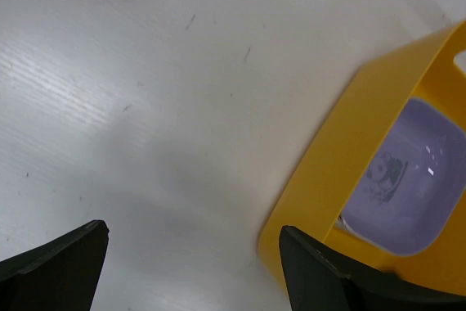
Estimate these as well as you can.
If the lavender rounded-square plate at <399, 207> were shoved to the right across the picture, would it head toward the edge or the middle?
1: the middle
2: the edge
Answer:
2
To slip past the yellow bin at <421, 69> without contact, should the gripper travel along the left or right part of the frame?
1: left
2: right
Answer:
1
